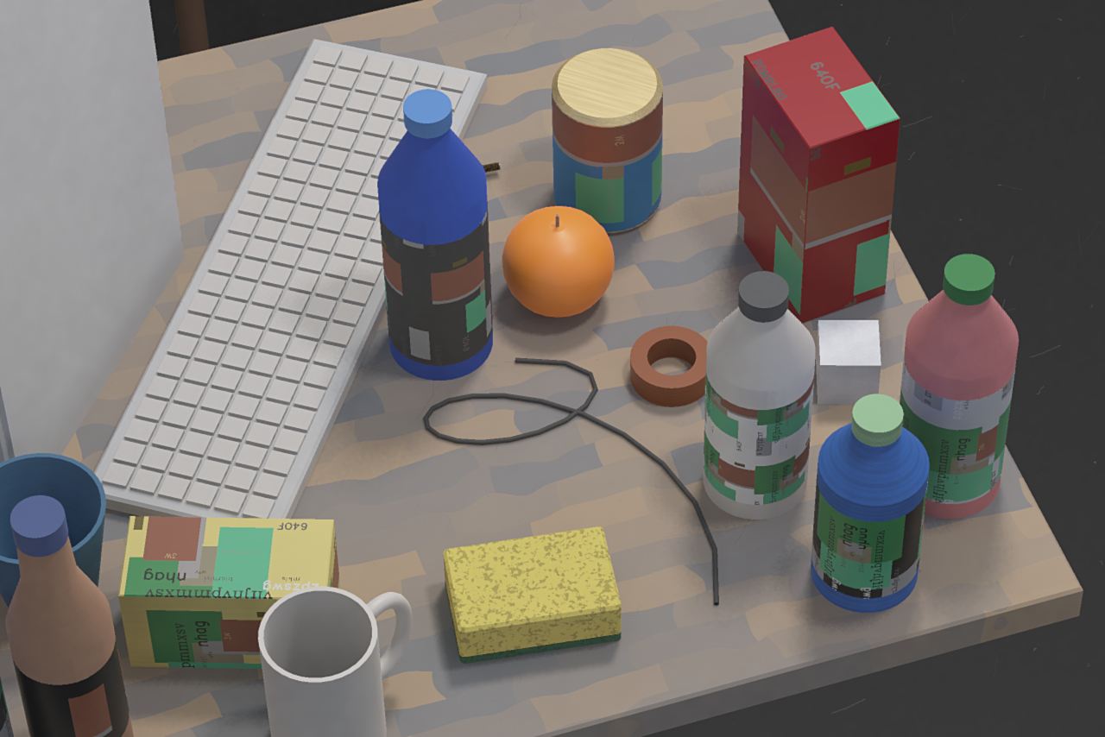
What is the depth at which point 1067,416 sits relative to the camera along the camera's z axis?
3399mm

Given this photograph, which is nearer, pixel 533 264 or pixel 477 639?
pixel 477 639

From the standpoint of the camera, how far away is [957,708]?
3.17 m

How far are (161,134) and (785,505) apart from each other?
47.0cm

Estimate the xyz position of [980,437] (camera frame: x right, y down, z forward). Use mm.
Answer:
(263, 43, 2132)

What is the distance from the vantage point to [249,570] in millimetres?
2078

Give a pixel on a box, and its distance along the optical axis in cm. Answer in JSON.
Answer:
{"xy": [817, 173], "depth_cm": 219.3}

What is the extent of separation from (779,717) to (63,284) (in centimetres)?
118.9

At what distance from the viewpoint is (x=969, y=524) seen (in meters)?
2.19

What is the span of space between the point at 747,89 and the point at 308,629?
47.1cm

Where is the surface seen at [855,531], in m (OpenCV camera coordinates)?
(0.182, 0.098, 2.082)

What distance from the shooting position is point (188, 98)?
2.45 meters

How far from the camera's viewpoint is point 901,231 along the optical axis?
356.5 cm

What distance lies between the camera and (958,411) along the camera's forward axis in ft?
6.92

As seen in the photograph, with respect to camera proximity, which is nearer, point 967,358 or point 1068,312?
point 967,358

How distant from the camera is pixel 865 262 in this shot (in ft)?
7.48

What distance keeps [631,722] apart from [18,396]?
429 mm

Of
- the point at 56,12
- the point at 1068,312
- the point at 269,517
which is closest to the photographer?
the point at 56,12
